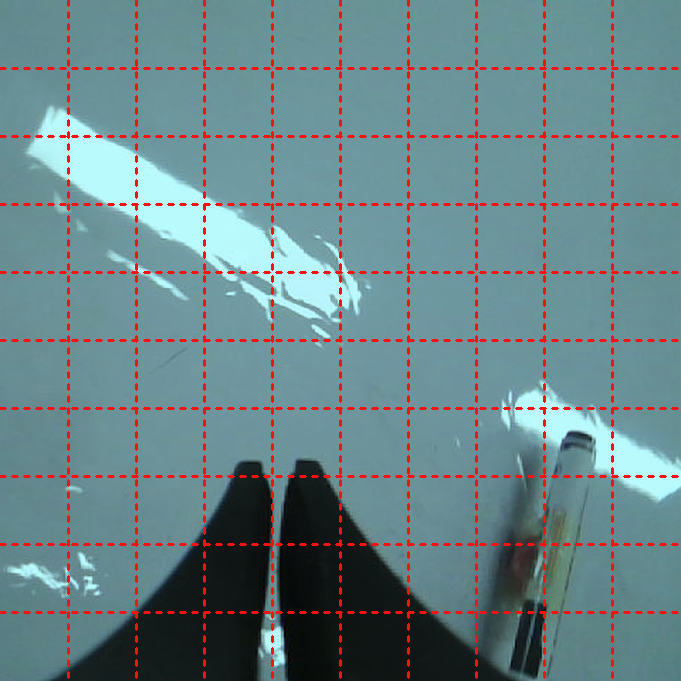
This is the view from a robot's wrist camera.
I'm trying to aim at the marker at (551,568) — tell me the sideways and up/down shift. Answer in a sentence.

Lining the jaws up with the marker at (551,568) requires a translation of 12.1cm to the right and 14.3cm down.

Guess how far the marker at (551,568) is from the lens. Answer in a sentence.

Looking through the camera, the marker at (551,568) is about 31.1cm away.

